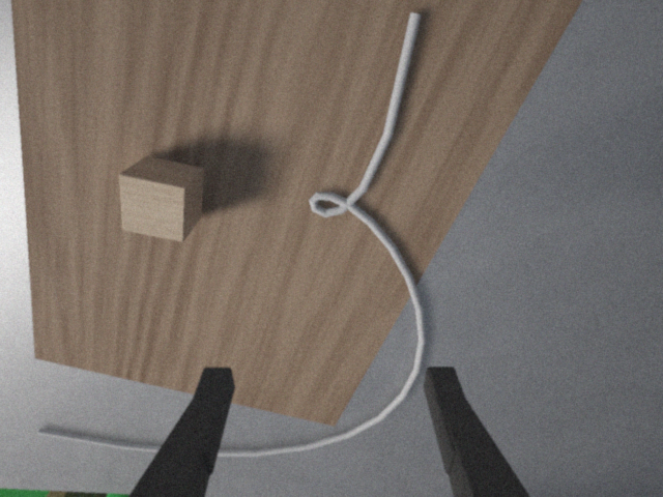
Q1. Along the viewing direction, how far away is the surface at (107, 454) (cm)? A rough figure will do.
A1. 33 cm

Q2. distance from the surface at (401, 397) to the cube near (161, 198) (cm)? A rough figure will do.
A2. 22 cm

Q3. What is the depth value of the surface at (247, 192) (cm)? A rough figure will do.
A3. 20 cm

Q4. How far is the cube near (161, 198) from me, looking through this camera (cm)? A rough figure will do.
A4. 17 cm

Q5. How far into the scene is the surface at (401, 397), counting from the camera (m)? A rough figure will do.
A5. 0.28 m

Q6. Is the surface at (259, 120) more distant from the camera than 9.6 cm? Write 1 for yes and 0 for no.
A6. 1

